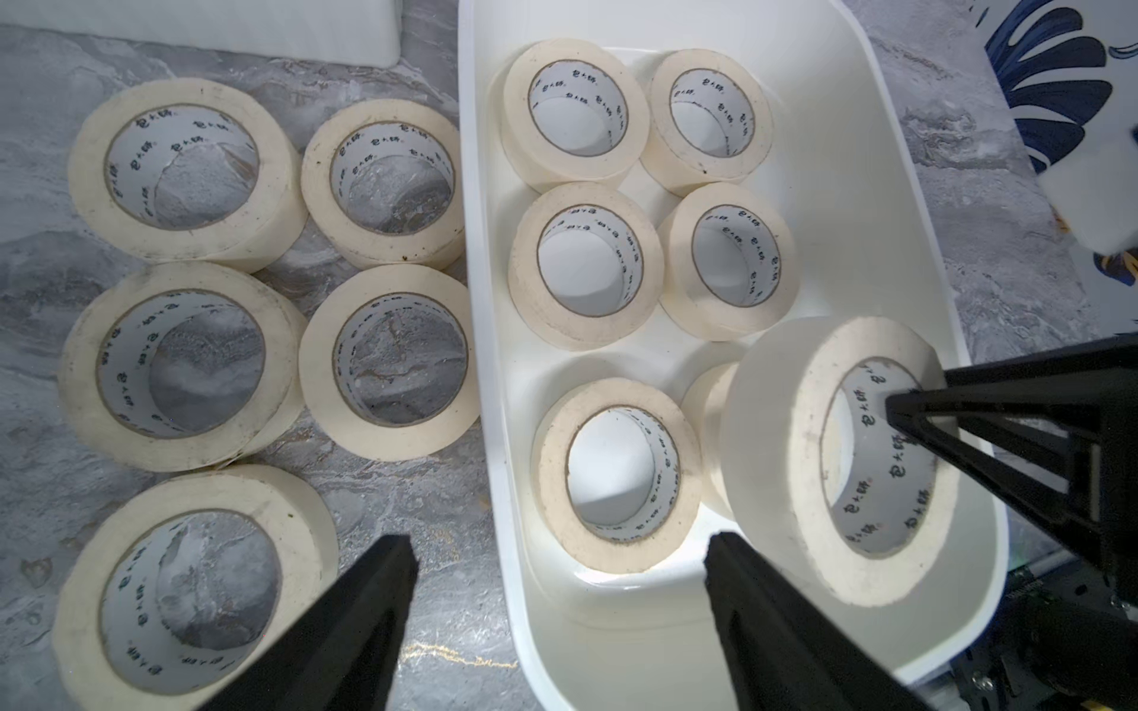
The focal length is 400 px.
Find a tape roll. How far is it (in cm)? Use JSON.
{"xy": [156, 119], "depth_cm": 24.8}
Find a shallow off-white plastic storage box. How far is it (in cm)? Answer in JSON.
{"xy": [614, 638], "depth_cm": 26.4}
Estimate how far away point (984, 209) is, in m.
0.433
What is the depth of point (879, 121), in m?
0.310
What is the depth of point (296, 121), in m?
0.297
